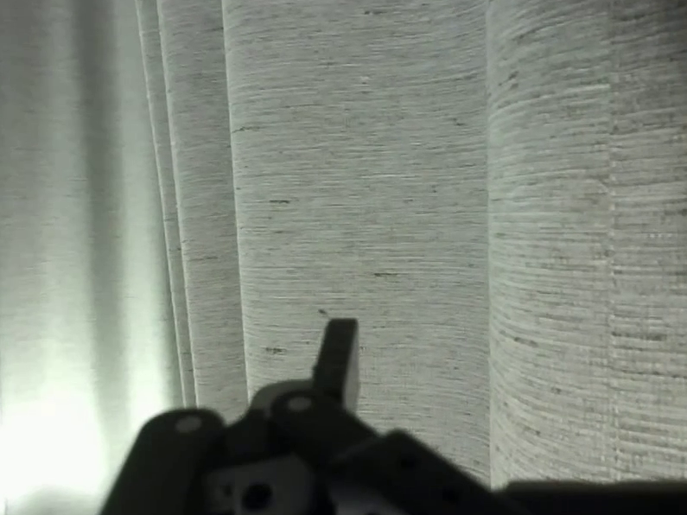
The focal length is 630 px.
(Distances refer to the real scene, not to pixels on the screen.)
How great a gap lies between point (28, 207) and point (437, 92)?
39.26 inches

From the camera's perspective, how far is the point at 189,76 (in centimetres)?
45.8

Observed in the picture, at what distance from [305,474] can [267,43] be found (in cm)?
29.9

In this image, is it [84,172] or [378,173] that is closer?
[378,173]

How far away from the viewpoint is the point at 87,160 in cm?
116.3

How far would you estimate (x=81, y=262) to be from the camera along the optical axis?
118.6 cm

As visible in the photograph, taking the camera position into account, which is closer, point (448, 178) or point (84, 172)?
point (448, 178)

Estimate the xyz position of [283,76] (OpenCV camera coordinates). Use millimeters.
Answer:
(-33, -102, 360)

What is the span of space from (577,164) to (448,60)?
0.561ft

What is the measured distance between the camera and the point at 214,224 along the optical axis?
0.47m

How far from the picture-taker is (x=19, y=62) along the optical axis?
110.4cm

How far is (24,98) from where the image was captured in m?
1.12

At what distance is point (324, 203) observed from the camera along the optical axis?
14.19 inches

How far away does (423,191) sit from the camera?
344 millimetres

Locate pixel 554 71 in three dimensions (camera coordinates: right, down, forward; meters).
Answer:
(0.063, -0.056, 0.184)

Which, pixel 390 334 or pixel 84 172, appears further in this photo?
pixel 84 172

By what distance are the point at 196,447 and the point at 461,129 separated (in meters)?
0.27
